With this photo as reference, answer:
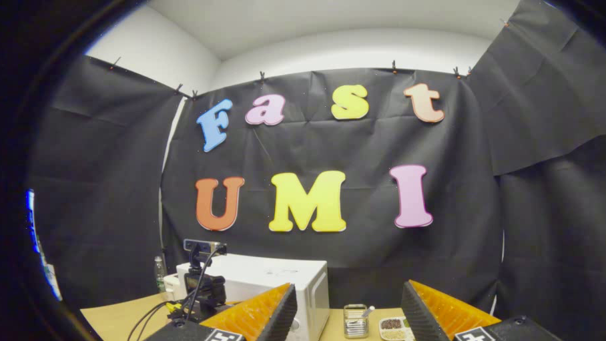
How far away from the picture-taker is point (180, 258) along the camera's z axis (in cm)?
101.4

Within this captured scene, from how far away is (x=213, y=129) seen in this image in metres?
1.20

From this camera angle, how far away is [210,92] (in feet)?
4.43

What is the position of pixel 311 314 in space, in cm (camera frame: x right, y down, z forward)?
(0.3, 40.3, 42.1)

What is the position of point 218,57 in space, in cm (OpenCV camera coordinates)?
(-107.0, -155.2, 206.8)

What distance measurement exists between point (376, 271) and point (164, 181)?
4.438ft

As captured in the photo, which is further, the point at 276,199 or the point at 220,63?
the point at 220,63

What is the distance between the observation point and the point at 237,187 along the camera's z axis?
1053 millimetres

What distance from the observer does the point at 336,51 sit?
1520mm

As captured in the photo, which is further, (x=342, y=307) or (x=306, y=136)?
(x=306, y=136)

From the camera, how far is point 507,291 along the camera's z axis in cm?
42.7

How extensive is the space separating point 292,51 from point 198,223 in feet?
5.71

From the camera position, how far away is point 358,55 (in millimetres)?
1424

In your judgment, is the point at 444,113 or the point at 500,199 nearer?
the point at 500,199

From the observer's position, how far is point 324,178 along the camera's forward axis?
96.2 centimetres

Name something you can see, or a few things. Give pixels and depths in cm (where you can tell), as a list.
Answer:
- glass jar (356, 320)
- microwave (304, 304): 40.5 cm

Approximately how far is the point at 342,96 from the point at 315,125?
249mm

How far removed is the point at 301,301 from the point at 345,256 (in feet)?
1.49
